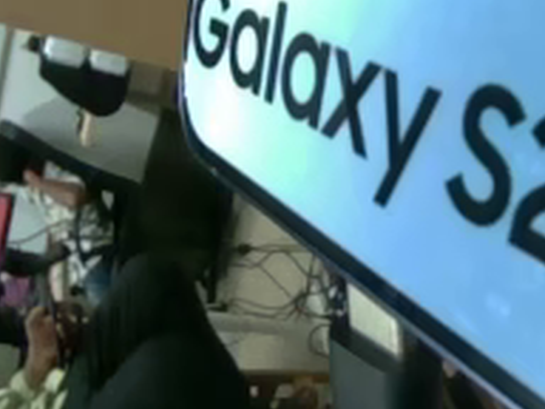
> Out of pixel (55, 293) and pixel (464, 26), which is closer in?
pixel (464, 26)
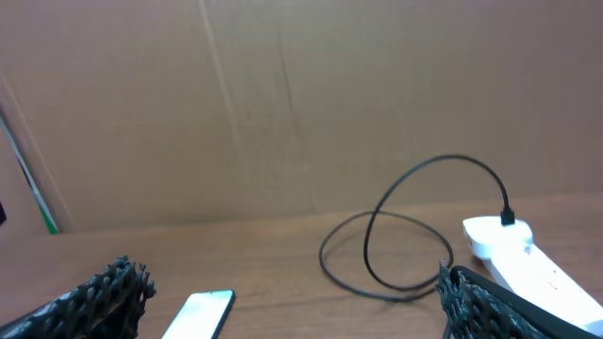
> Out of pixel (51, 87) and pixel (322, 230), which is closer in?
pixel (322, 230)
